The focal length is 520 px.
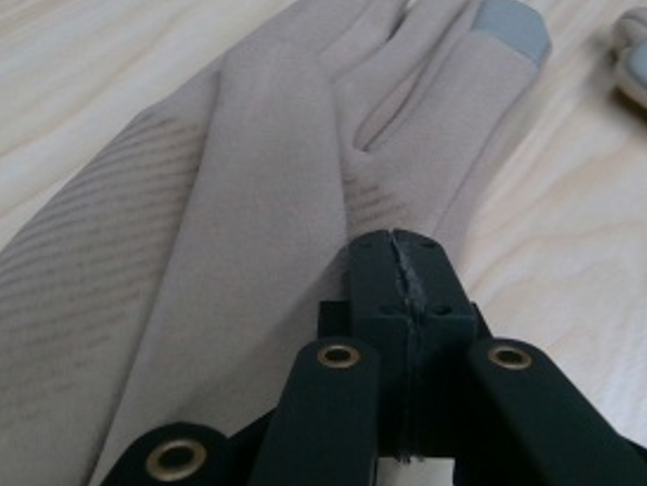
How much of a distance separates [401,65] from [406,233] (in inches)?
2.43

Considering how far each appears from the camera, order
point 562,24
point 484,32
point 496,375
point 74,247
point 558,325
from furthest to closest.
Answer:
point 562,24 > point 484,32 > point 558,325 > point 74,247 > point 496,375

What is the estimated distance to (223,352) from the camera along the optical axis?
3.60 inches

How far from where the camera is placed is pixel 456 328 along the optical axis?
7.6 centimetres

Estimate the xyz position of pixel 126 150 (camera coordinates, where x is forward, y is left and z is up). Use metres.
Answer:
(0.107, 0.040, 0.019)

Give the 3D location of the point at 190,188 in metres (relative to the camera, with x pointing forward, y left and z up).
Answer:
(0.106, 0.027, 0.011)

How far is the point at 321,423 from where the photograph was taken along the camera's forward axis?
5.8cm

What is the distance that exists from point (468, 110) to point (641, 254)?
0.06 meters

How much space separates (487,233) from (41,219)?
9.8 centimetres

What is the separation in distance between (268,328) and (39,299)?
4.0 cm

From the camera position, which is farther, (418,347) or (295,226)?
(295,226)

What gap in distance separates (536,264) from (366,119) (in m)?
0.06

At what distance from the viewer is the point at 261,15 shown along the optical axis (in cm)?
16.0

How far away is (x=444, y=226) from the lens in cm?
11.2

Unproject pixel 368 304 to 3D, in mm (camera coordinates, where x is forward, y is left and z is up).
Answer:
(79, -7, -10)

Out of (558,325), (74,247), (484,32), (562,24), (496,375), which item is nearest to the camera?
(496,375)

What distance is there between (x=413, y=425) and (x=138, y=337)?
0.05 m

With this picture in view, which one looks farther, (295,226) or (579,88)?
(579,88)

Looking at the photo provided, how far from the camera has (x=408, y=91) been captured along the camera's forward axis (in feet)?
0.46

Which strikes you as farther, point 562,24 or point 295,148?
point 562,24

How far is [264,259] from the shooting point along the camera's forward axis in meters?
0.10

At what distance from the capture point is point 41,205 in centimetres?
12.1

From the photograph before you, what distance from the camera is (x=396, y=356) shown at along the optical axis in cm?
7.7
